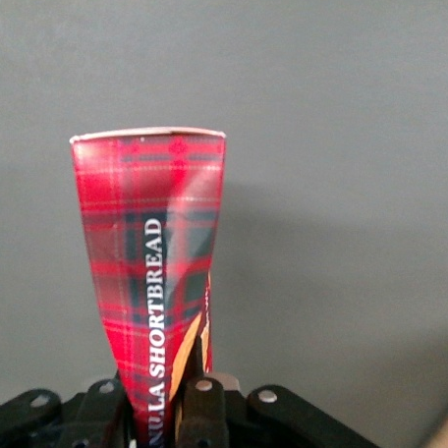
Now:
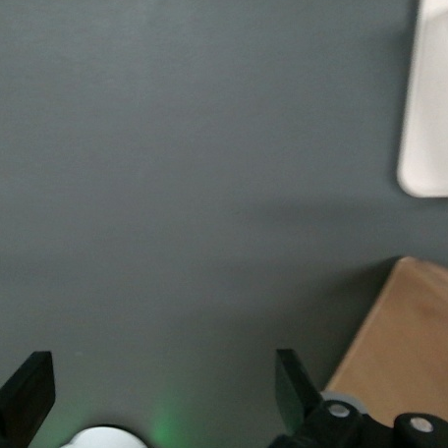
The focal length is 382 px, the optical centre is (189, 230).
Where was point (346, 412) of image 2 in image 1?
on the gripper
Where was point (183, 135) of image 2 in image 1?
[318, 140]
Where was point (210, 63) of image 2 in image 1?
[374, 50]
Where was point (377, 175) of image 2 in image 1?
out of view
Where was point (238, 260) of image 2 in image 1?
[350, 306]
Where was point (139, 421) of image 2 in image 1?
out of view
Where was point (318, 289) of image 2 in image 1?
[434, 343]
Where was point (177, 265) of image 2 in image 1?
[273, 310]
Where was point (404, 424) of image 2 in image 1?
on the gripper
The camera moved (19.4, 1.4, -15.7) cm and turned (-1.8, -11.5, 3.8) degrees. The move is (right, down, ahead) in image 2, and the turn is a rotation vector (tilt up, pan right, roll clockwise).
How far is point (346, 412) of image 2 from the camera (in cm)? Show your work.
Match in image 1: it moves with the camera, so can't triangulate
Estimated depth ≈ 10.1 cm
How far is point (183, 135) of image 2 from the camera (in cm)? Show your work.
Match in image 1: (318, 140)
Lens distortion: small
Without the rotation = (318, 140) rotated by (1.8, 11.5, -3.8) degrees = (405, 106)
Parallax in x = 405 - 183 = 222 px
Pixels from centre = 405 - 189 = 216 px
Depth = (focal length × move right - pixels from centre × move ahead) / parallax = (382 × 19.4 - 216 × (-15.7)) / 222 = (7410.8 - (-3391.2)) / 222 = 10802 / 222 = 48.7 cm
